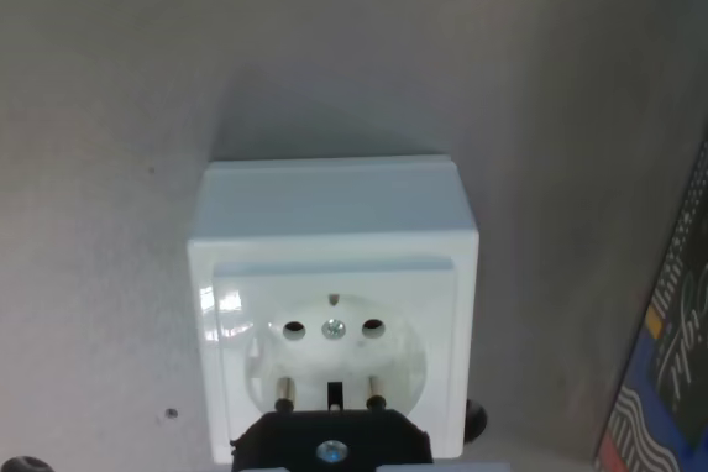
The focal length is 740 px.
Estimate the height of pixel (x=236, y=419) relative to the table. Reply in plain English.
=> Pixel (x=236, y=419) is 51 millimeters above the table.
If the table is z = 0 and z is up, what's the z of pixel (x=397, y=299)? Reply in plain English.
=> Relative to the table, the height of pixel (x=397, y=299) is 51 millimeters.
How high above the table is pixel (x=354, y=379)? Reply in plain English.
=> Pixel (x=354, y=379) is 35 millimeters above the table.
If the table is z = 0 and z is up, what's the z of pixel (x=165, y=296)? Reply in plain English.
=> Measured up from the table, pixel (x=165, y=296) is at 0 millimeters.
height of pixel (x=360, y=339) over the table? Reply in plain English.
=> Measured up from the table, pixel (x=360, y=339) is at 33 millimeters.
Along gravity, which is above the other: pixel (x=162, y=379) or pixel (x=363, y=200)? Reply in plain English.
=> The one that's higher is pixel (x=363, y=200).
